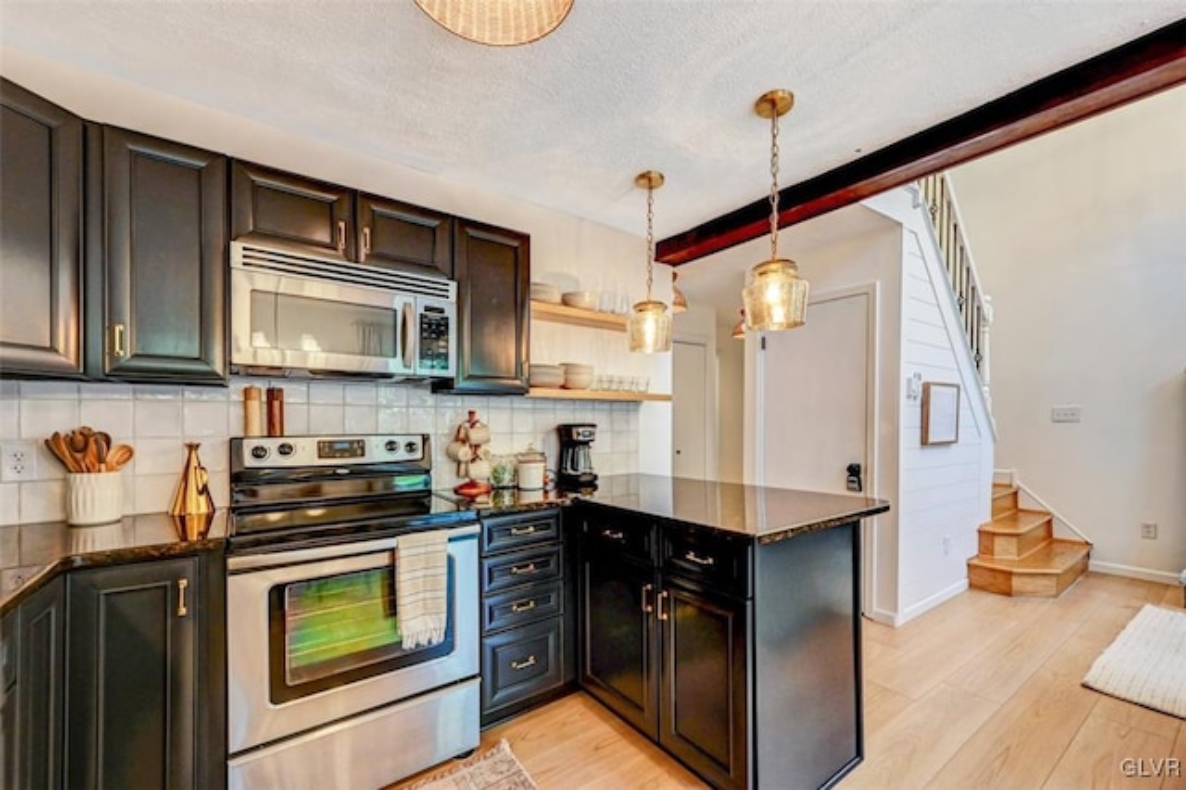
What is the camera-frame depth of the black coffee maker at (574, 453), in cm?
291.4
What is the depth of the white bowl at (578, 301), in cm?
293.2
